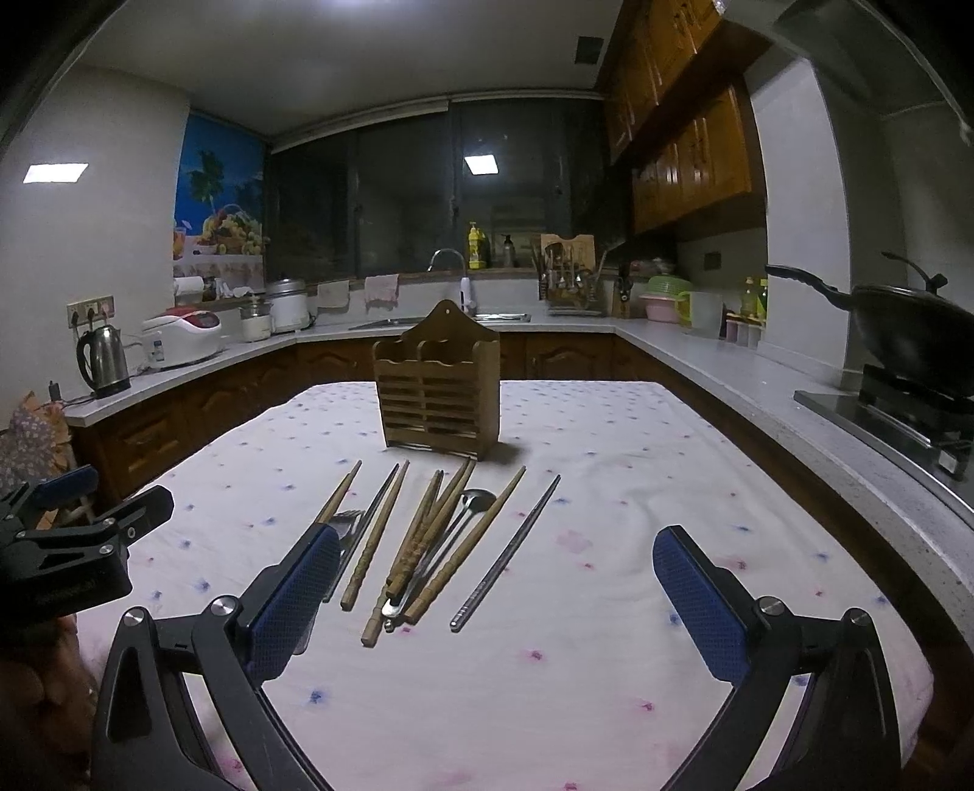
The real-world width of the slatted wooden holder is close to 0.156 m.
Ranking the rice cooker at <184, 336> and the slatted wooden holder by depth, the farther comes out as the rice cooker.
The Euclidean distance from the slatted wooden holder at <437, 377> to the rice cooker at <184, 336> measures 1.193 m.
